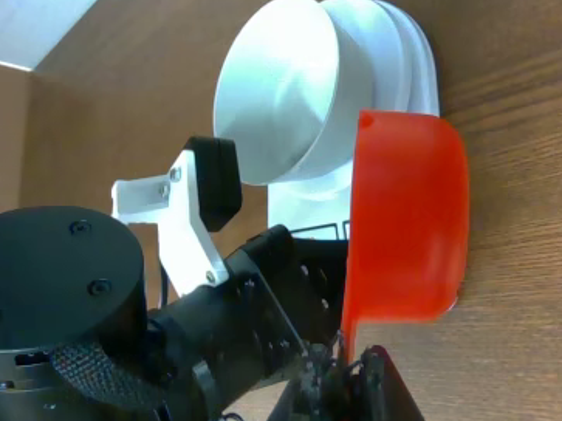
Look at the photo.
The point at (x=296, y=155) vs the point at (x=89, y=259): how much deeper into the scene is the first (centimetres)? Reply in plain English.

The camera's distance to the point at (x=296, y=155) is greater than its distance to the point at (x=89, y=259) by 19 centimetres.

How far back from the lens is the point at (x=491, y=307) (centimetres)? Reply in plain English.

The photo places the point at (x=491, y=307) at a depth of 27 centimetres.

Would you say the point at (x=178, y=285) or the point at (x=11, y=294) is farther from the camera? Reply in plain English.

Of the point at (x=178, y=285) and the point at (x=11, y=294), the one sitting further away is the point at (x=178, y=285).

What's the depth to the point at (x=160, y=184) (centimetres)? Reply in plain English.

Along the camera's viewing axis, the point at (x=160, y=184) is 29 centimetres out.

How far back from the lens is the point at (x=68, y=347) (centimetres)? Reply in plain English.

Seen from the camera, the point at (x=68, y=347) lies at a depth of 15 centimetres.

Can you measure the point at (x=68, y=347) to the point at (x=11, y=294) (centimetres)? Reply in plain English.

The actual distance between the point at (x=68, y=347) and the point at (x=11, y=294) is close to 2 centimetres.

